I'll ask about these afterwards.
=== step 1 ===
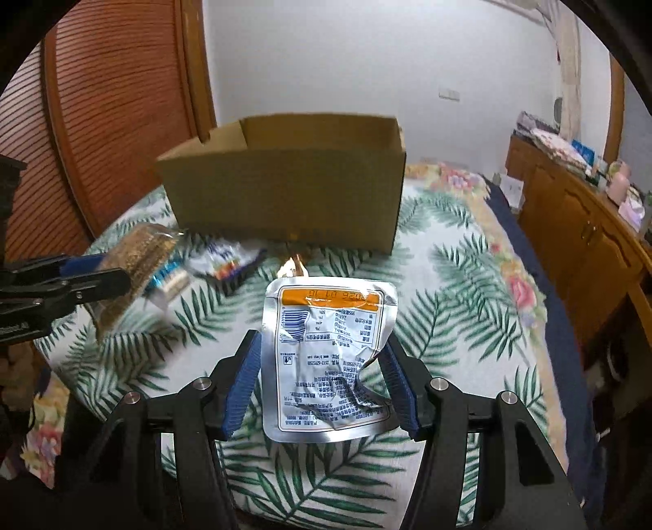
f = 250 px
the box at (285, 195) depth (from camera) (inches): 10.2
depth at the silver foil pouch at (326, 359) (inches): 4.1
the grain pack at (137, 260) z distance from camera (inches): 5.6
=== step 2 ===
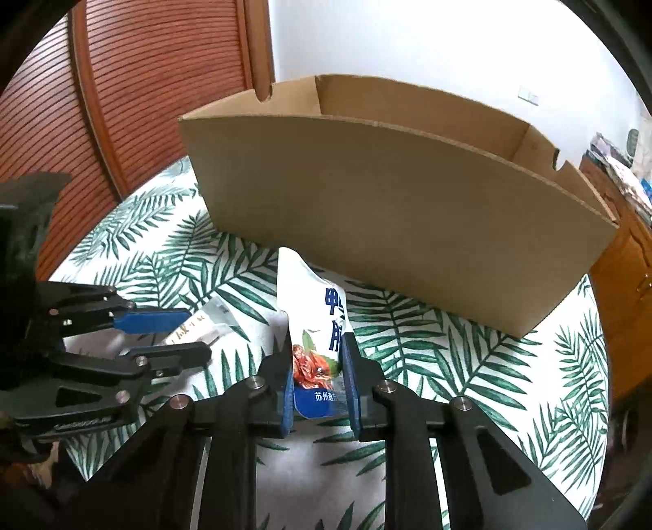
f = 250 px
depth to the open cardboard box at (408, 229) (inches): 5.4
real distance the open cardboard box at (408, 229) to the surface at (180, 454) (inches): 5.8
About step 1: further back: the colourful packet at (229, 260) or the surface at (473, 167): surface at (473, 167)
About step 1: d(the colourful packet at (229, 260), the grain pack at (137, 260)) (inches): 4.9
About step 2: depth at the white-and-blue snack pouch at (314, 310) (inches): 4.7
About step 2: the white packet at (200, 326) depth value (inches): 6.2
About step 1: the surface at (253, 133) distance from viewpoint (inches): 17.2
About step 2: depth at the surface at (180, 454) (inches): 1.9
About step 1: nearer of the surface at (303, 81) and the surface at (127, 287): surface at (127, 287)
